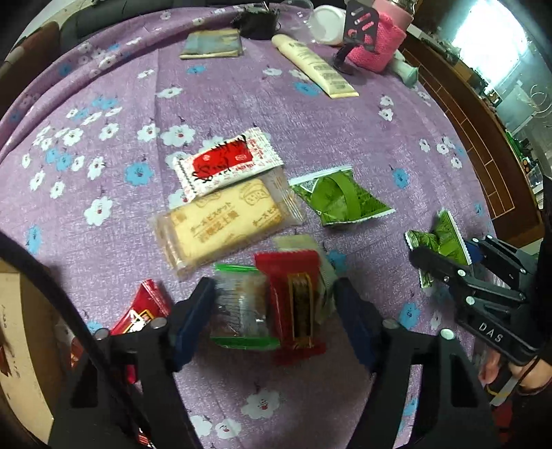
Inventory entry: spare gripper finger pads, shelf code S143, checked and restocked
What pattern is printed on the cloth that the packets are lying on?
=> flowers
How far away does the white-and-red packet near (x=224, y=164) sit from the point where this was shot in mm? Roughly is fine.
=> 134
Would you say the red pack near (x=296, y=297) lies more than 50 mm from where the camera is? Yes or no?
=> yes
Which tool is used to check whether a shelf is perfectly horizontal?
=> a spirit level
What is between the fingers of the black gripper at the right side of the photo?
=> a green packet
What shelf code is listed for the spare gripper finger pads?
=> S143
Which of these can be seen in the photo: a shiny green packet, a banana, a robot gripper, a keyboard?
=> a shiny green packet and a robot gripper
